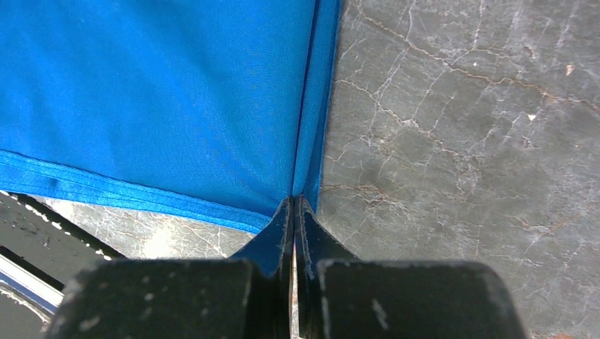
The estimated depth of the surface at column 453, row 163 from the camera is 0.152 m.
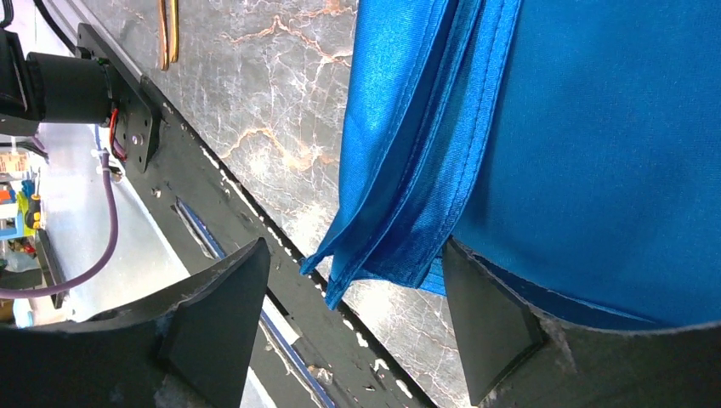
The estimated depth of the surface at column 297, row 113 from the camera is 0.219 m.
